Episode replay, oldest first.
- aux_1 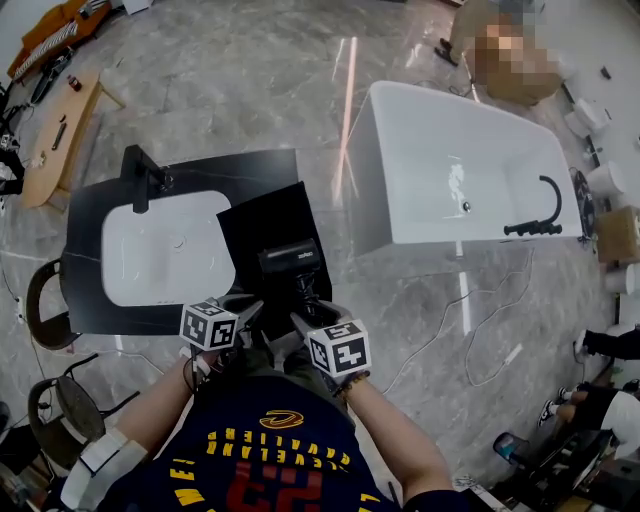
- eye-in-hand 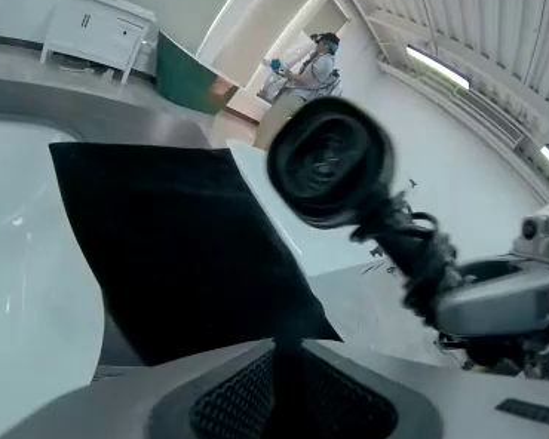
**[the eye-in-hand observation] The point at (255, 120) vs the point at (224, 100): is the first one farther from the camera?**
yes

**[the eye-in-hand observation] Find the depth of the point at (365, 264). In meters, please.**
Somewhere near 0.98 meters.

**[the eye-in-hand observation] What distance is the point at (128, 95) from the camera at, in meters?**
Depth: 2.02 meters.

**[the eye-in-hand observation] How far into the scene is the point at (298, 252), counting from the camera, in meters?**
The point at (298, 252) sits about 0.68 meters away.

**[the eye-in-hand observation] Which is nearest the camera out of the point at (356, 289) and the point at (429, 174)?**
Closer: the point at (356, 289)

